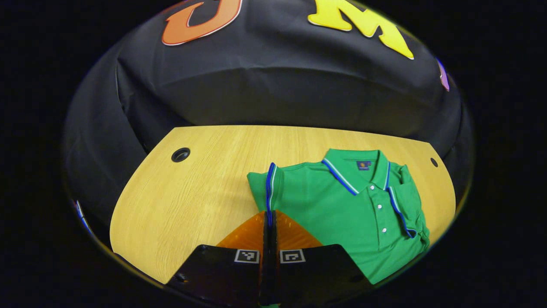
- nearer to lens (the wooden table seen at (192, 193) / the surface at (289, 245)): the surface at (289, 245)
- depth at the surface at (289, 178): 23.7 cm
- nearer to lens (the surface at (351, 124) / the surface at (378, 85)): the surface at (378, 85)
- depth of the surface at (369, 160): 26.2 cm
